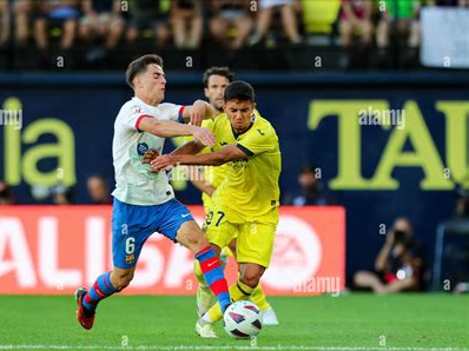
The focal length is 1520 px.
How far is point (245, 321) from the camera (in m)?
11.117
